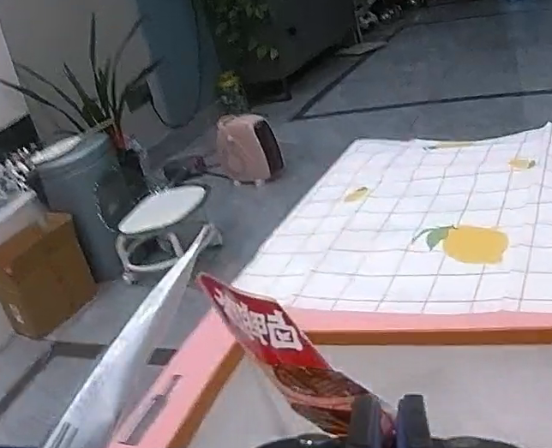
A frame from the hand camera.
How far is the surface at (504, 104) from where the picture was taken (centimeters)? Roughly is fine. Write numbers in words. Two hundred forty-one centimetres
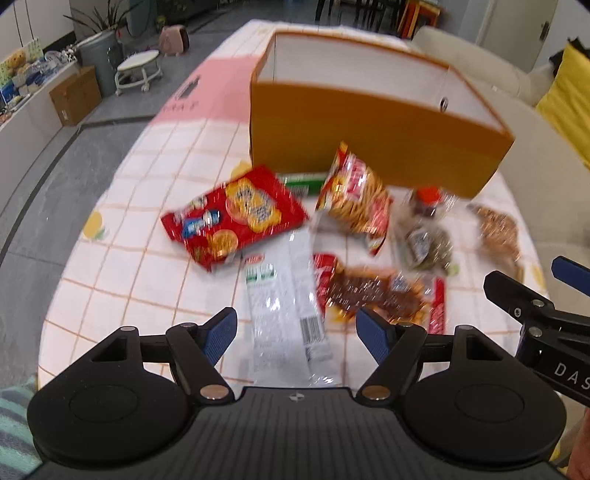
How far is the surface at (373, 28) from where the picture was taken (centimeters)? Roughly is fine. Write numbers in words. Two hundred forty-five centimetres
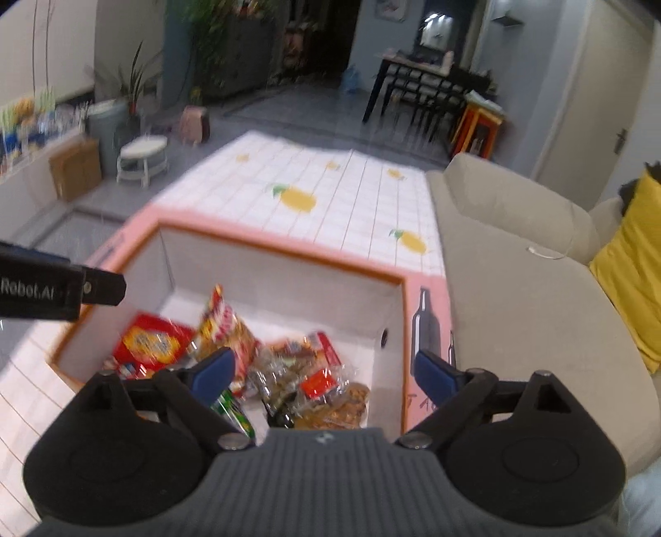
How far is the surface at (496, 405) from where the picture was taken (centimeters)? Roughly is fine. Write numbers in words. Eight centimetres
